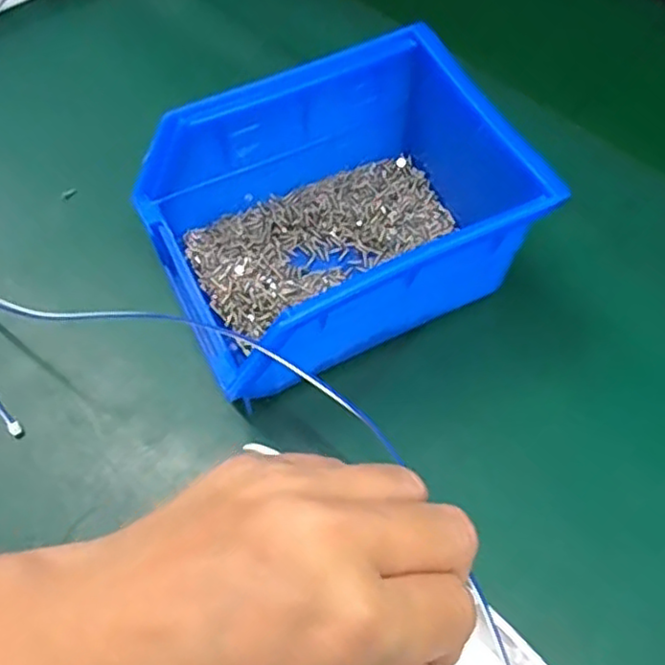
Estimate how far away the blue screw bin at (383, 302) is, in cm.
28.3
